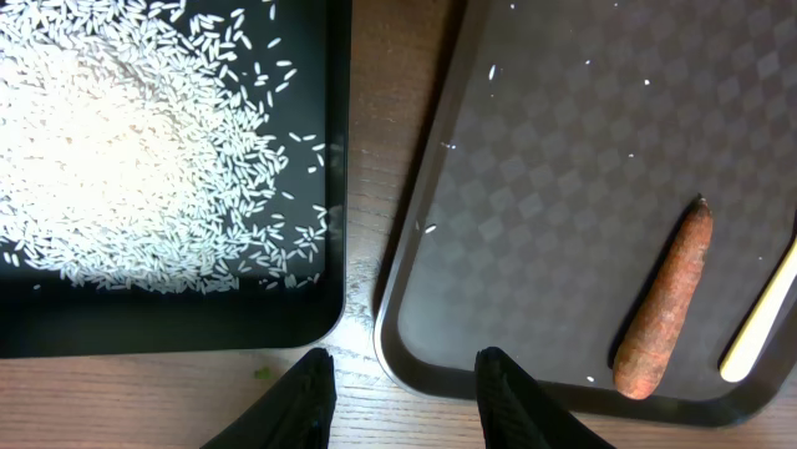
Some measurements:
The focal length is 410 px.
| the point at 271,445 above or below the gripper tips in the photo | below |
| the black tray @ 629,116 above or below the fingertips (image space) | above |
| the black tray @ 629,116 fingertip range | 0.200 m |
